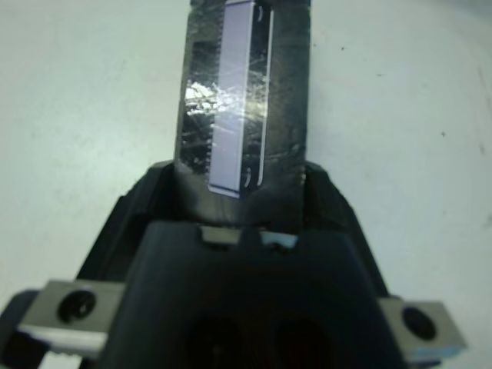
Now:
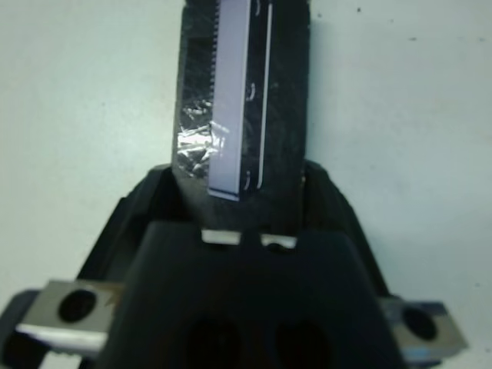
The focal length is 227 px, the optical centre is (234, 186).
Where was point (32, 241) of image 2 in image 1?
[11, 159]
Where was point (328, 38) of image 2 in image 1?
[323, 60]
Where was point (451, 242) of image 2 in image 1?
[411, 229]
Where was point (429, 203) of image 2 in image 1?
[393, 193]
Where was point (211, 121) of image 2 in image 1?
moved
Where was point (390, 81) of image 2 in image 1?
[366, 99]
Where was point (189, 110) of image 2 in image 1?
moved
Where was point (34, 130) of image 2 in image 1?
[54, 59]
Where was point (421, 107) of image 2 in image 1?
[387, 121]
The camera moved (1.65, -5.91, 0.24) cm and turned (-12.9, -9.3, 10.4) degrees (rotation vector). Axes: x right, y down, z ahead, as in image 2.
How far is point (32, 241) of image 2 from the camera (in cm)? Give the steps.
In image 1: (11, 159)
Lens distortion: too large to triangulate
Depth ≈ 14.0 cm
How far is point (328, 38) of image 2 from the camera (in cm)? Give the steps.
In image 1: (323, 60)
Lens distortion: small
Corrected for the turn = (323, 60) rotated by (12.9, 9.3, -10.4) degrees = (354, -57)
Disparity in y = -57 - 38 = -95 px
Pixels from centre = -57 - 186 = -243 px
Depth = (focal length × move down - pixels from centre × move ahead) / disparity = (227 × (-5.91) - (-243) × 0.24) / (-95) = (-1341.57 - (-58.32)) / (-95) = -1283.25 / (-95) = 13.5 cm
